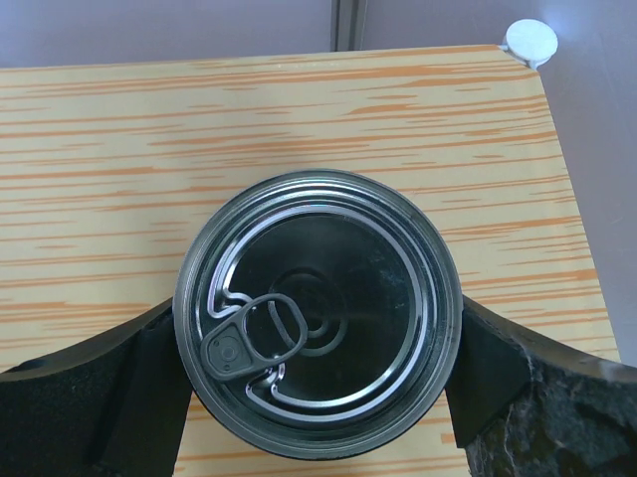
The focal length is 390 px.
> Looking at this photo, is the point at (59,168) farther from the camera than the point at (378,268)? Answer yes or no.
Yes
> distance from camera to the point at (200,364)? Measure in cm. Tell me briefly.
Looks like 10.5 cm.
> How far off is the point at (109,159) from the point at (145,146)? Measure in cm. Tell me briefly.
Straight line: 2.3 cm.
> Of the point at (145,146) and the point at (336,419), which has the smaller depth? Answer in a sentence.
I'd say the point at (336,419).
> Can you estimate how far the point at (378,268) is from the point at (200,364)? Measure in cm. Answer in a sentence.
It comes to 5.6 cm.
